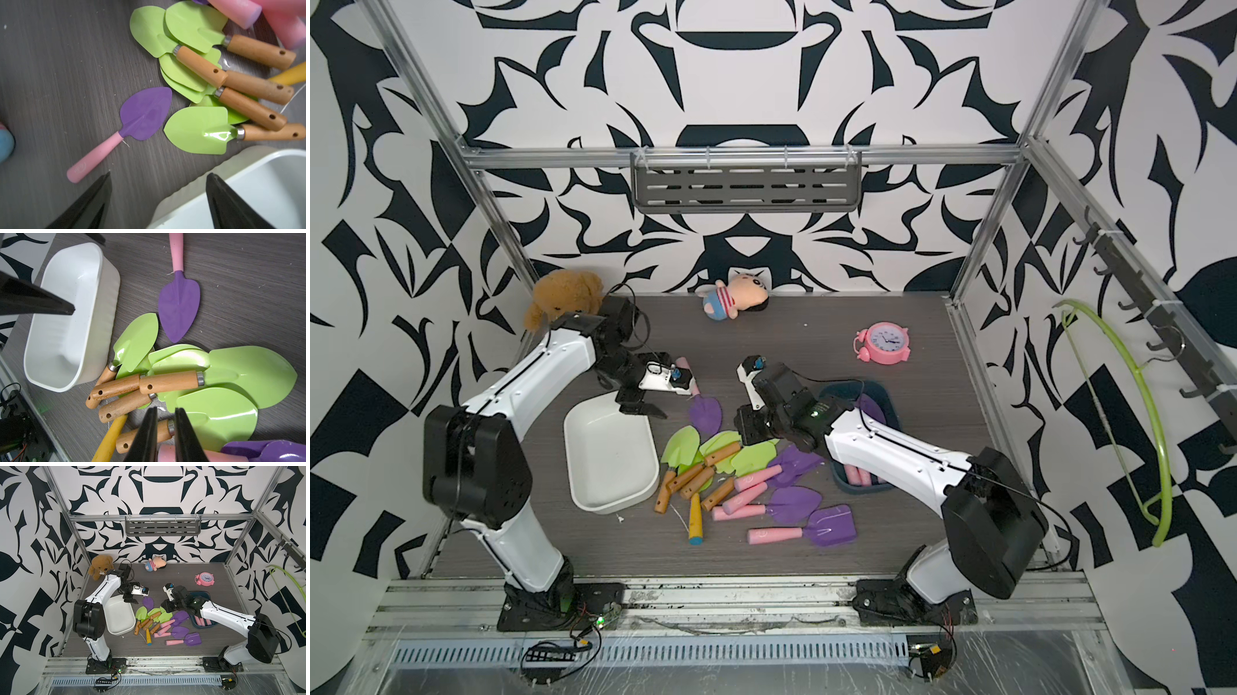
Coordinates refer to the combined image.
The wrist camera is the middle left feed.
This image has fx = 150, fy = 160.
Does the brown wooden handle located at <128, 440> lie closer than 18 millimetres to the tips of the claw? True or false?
false
